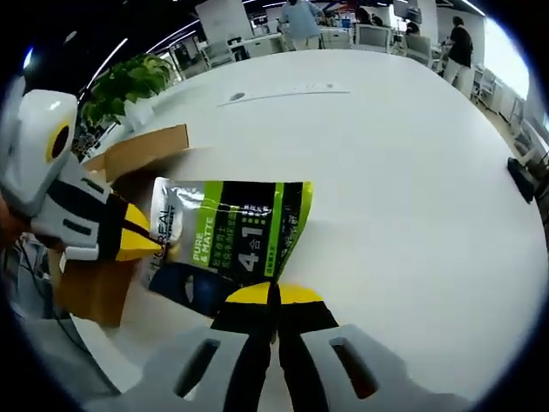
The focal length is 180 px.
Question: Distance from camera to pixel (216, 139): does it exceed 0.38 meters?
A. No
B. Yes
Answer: A.

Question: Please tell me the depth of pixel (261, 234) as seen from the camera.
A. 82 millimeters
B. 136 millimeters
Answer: B.

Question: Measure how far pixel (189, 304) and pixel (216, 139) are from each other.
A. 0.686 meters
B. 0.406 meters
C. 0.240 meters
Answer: C.

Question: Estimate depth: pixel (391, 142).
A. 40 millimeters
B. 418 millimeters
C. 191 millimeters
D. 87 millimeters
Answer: C.

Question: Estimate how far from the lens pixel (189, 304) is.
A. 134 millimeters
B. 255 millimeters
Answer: A.

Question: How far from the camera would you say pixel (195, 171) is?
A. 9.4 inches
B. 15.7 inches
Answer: A.

